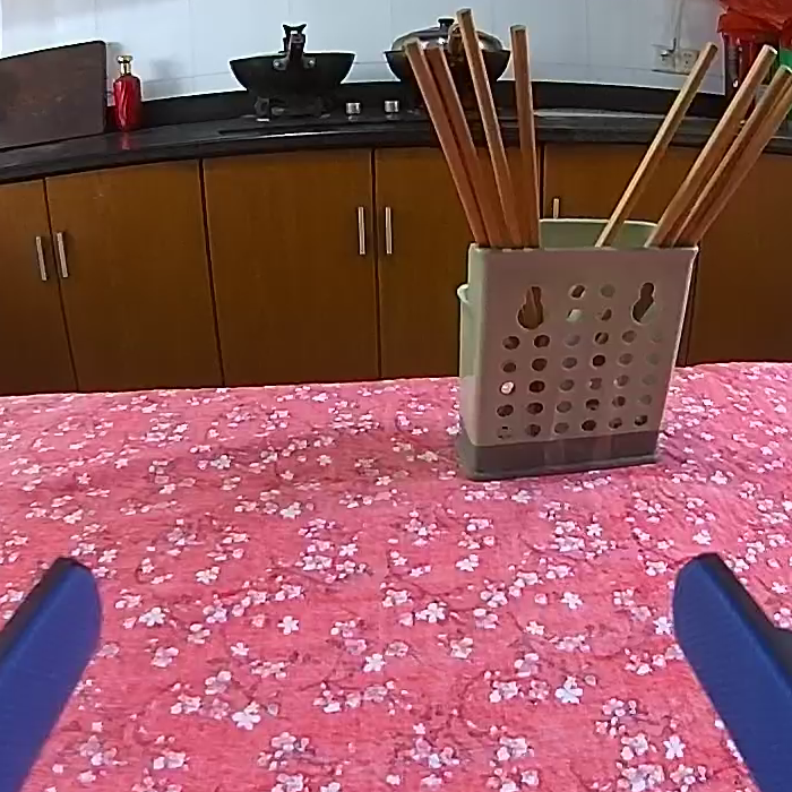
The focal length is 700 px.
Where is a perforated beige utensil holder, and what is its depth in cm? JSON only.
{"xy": [573, 332], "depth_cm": 38.4}
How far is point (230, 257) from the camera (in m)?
1.541
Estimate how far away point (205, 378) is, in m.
1.654
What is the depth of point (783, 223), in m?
1.576
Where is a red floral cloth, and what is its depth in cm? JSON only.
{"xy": [390, 785], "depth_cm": 22.2}
